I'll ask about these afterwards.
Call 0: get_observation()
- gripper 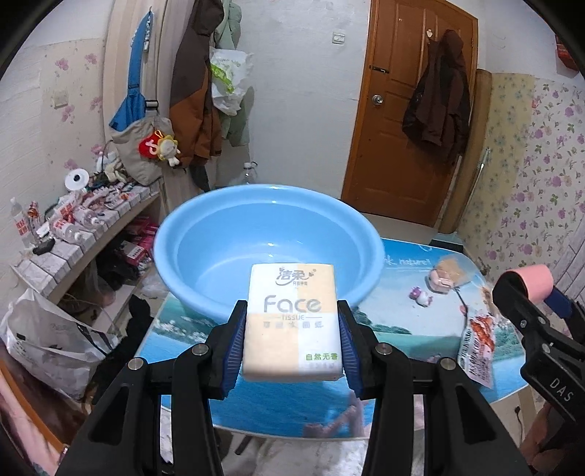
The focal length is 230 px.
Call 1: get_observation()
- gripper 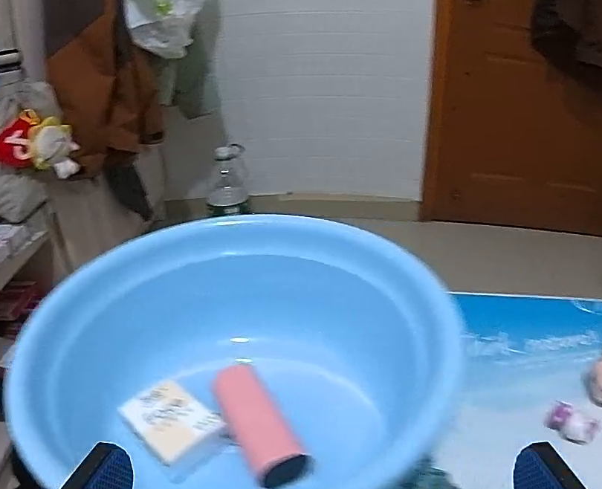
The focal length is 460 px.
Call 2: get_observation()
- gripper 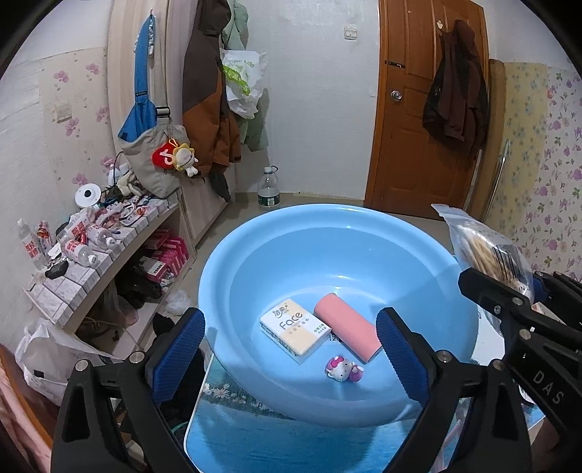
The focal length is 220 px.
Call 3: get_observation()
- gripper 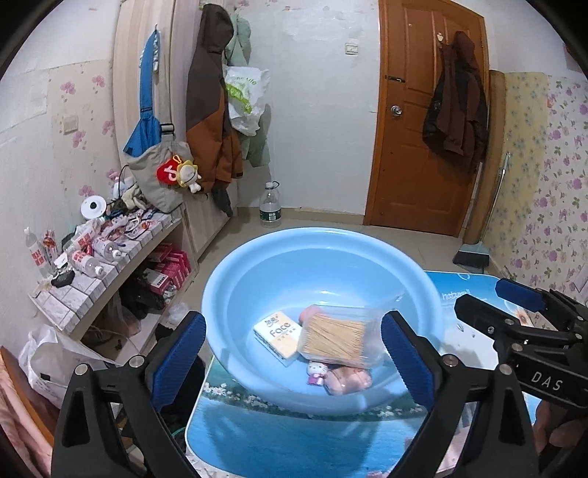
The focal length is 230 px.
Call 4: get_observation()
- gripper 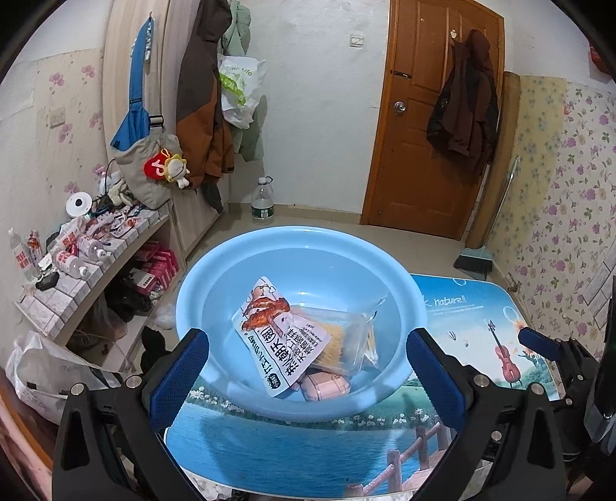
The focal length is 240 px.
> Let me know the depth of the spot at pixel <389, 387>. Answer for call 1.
Roughly 10.7 in from the viewpoint.
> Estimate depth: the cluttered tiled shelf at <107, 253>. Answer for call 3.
The cluttered tiled shelf at <107, 253> sits about 22.9 in away.
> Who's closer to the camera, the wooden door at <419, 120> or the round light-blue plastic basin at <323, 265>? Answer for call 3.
The round light-blue plastic basin is closer.
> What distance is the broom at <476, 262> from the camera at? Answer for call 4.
51.2 in or so.
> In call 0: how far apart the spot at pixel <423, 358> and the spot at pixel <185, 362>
Around 10.7 in.
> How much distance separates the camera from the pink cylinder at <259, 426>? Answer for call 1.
The depth is 10.1 in.
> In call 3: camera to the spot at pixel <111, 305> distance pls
The depth is 26.5 in.
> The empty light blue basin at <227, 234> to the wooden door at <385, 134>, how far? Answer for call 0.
About 59.0 in.
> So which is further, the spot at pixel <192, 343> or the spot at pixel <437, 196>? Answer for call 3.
That's the spot at pixel <437, 196>.
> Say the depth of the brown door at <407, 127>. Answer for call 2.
Depth: 47.8 in.
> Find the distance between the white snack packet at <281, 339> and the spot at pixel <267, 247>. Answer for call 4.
Around 5.6 in, point to point.
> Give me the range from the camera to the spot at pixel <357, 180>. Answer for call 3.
Depth: 60.3 in.
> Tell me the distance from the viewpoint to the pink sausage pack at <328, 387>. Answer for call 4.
Depth: 8.2 in.
